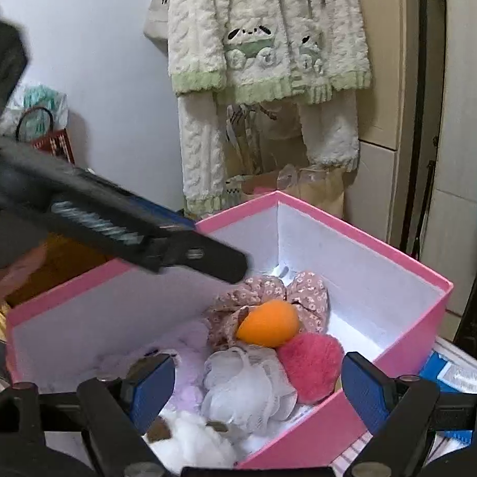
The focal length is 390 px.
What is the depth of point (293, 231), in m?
0.383
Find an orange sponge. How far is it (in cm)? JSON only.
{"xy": [268, 325], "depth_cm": 31.0}
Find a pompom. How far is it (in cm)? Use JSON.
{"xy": [312, 366], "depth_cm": 29.2}
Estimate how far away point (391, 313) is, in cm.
31.3
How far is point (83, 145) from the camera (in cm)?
123.7
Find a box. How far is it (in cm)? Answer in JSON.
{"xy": [366, 237], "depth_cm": 30.7}
